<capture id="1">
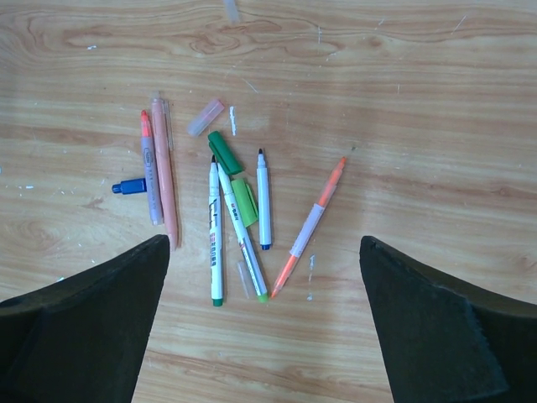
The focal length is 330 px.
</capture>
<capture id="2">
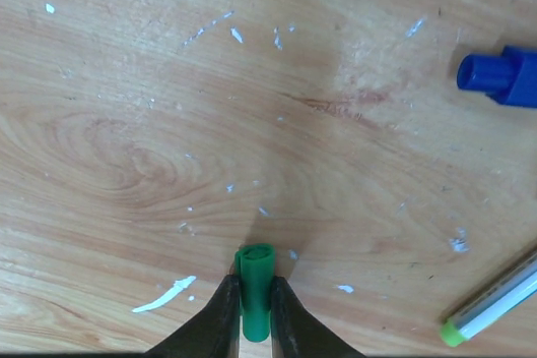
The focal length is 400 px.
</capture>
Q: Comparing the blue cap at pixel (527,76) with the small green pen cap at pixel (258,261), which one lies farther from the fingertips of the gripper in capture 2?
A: blue cap
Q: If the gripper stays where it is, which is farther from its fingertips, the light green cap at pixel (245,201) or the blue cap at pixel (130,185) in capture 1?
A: blue cap
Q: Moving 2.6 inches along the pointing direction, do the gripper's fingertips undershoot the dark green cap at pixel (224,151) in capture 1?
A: Yes.
